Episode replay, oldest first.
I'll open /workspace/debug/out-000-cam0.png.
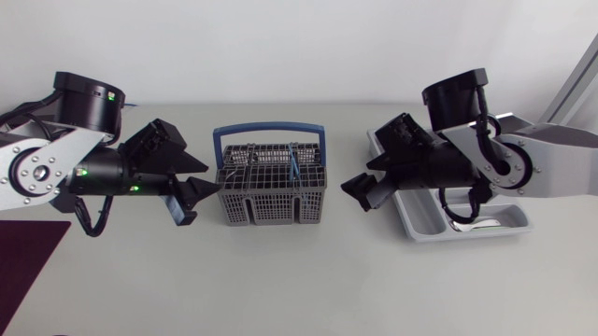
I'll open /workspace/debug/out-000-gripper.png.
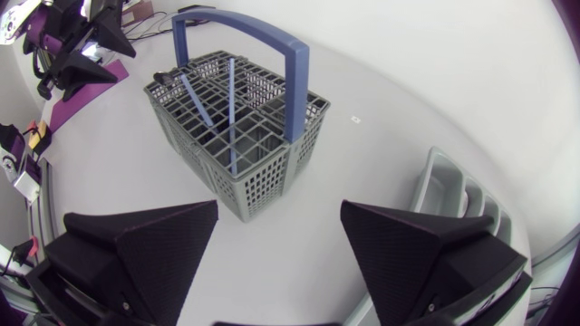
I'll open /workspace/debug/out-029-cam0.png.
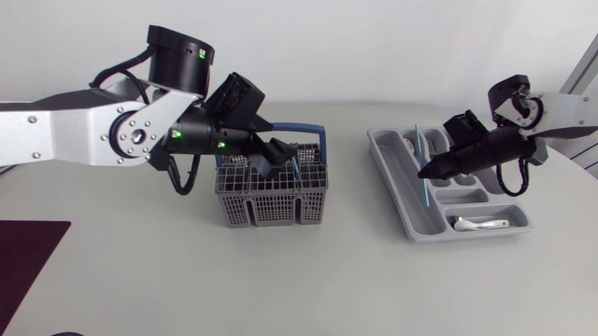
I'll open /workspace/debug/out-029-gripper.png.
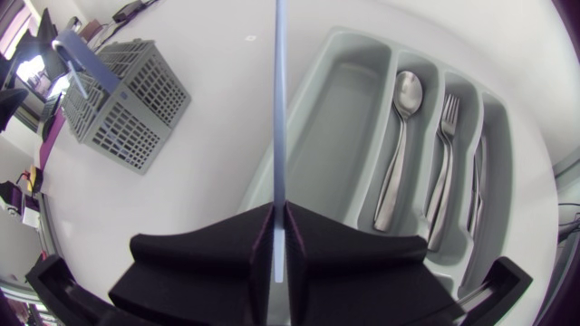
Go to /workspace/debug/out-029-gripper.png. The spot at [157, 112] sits 9.1 inches from the camera.
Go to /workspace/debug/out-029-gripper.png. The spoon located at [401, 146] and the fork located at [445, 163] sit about 2.5 inches from each other.
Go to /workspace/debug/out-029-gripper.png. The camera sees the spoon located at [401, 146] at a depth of 8.0 inches.
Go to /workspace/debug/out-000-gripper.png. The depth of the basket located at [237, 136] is 7.7 inches.
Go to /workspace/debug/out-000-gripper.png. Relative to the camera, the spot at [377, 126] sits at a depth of 15.6 inches.
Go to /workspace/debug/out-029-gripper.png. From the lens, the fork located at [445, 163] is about 7.3 inches away.
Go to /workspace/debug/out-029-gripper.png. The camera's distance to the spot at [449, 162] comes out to 7.3 inches.
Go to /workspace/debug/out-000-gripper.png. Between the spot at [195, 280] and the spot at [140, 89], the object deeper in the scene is the spot at [140, 89].
